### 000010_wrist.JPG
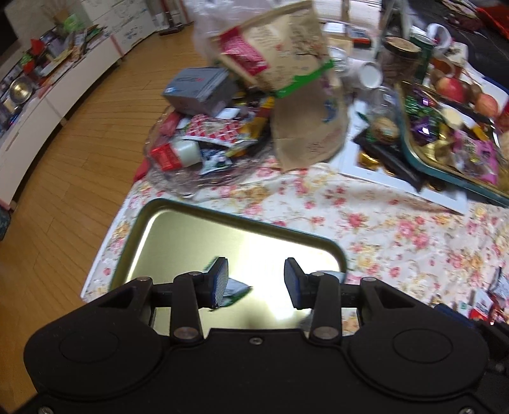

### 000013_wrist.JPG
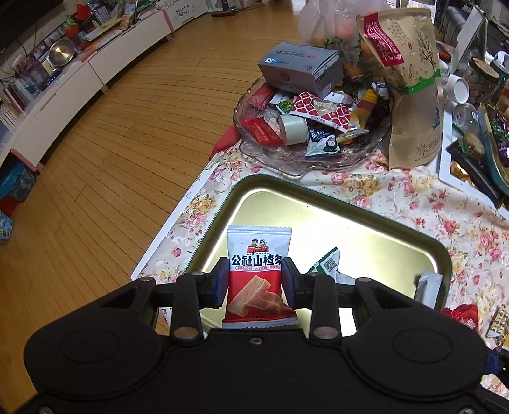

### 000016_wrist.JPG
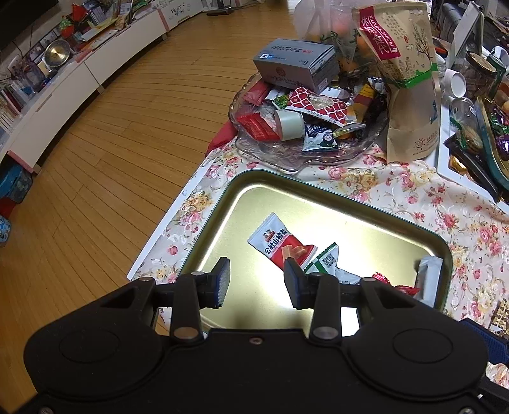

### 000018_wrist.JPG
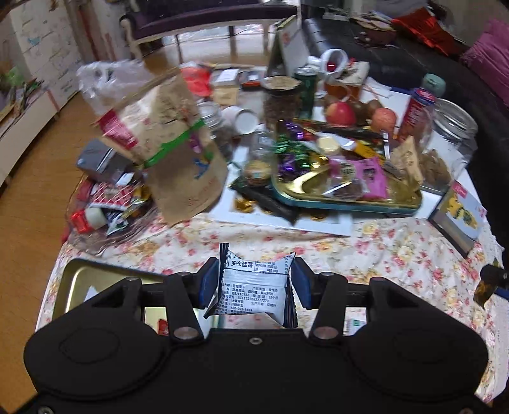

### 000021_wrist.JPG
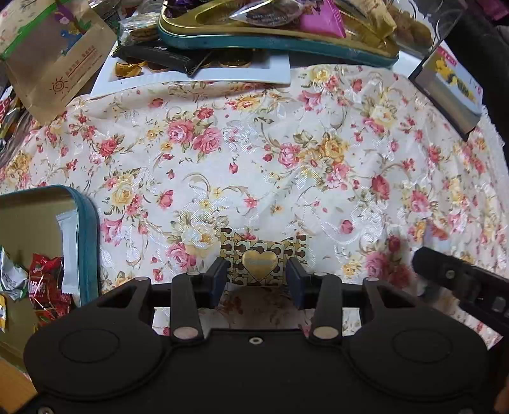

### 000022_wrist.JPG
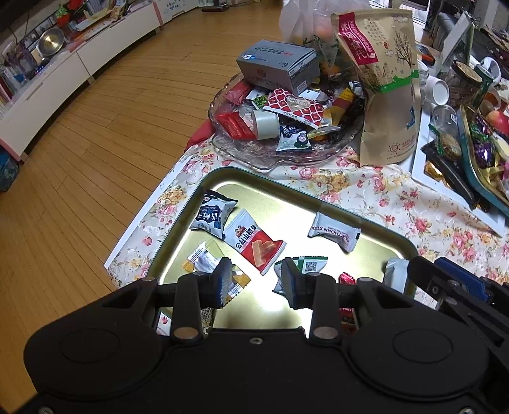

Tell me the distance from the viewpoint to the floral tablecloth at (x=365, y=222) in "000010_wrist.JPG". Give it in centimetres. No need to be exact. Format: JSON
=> {"estimate_cm": 31}
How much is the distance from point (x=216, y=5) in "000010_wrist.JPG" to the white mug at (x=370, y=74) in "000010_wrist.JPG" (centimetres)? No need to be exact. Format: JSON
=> {"estimate_cm": 29}
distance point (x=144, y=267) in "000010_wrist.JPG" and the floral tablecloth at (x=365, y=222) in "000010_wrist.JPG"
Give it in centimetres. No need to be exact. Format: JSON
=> {"estimate_cm": 33}
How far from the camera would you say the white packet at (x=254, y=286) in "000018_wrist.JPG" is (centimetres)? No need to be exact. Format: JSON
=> {"estimate_cm": 12}
